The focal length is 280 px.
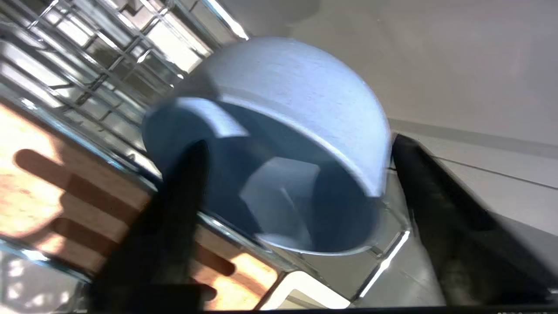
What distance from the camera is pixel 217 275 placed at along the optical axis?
159 mm

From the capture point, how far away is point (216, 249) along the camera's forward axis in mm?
155

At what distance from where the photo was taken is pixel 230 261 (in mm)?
159

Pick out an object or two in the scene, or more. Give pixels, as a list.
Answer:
- blue-grey bowl [305,96]

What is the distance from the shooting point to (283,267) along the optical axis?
0.170m
